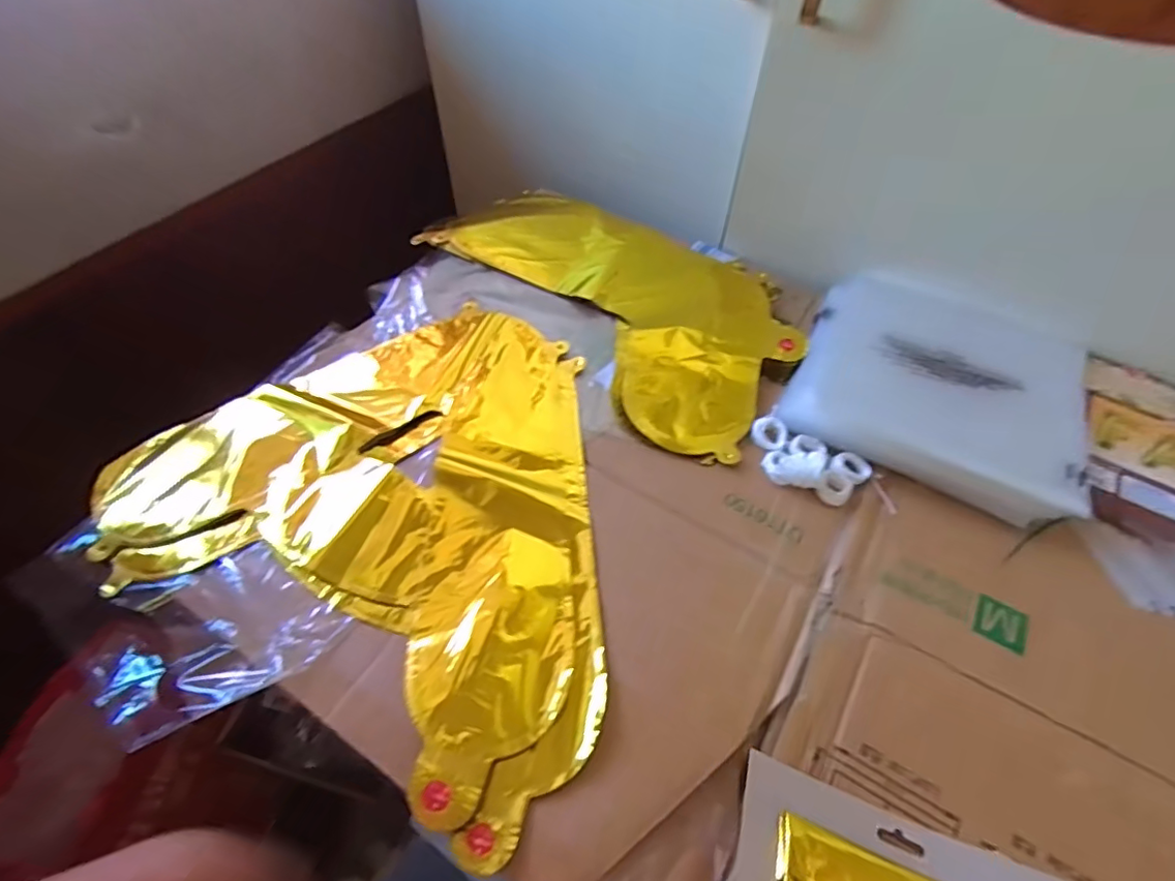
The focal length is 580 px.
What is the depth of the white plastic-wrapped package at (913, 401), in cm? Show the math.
Edges: (786, 384), (1091, 513)
Actual span: about 29.0 cm
Span in pixels = sqrt((1091 - 786)^2 + (513 - 384)^2) = 331 px
Distance = focal length * actual span / span in pixels = 580 * 29.0 / 331 = 50.8 cm
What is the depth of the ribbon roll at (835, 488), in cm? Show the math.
Edges: (818, 481), (850, 497)
Actual span: about 2.8 cm
Span in pixels = sqrt((850 - 818)^2 + (497 - 481)^2) = 36 px
Distance = focal length * actual span / span in pixels = 580 * 2.8 / 36 = 45.1 cm
